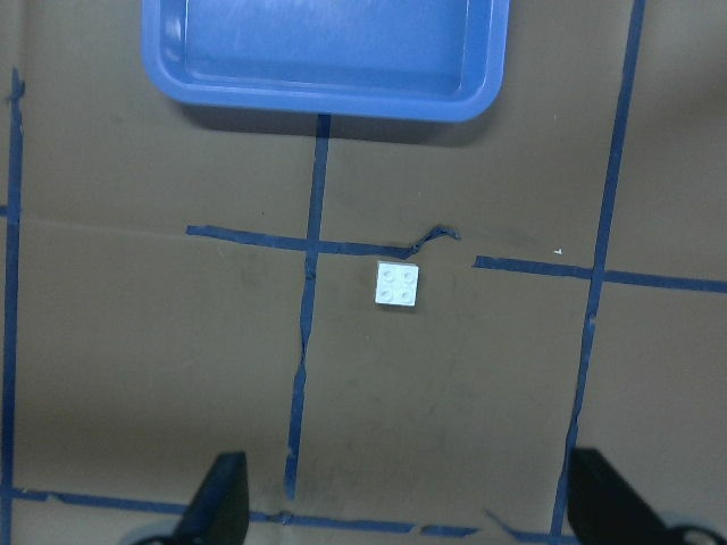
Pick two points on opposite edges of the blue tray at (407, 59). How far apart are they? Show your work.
True size ≈ 26.3 cm
Edge pixels: (144, 60), (503, 60)
Size in pixels = 503 − 144 = 359 px
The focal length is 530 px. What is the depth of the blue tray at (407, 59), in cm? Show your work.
Depth = focal length × true size ÷ size in pixels = 530 × 26.3 ÷ 359 = 38.8 cm
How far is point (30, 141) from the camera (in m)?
0.414
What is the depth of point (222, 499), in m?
0.120
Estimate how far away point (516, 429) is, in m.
0.451
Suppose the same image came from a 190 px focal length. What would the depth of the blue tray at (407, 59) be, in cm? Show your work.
Depth = focal length × true size ÷ size in pixels = 190 × 26.3 ÷ 359 = 13.9 cm
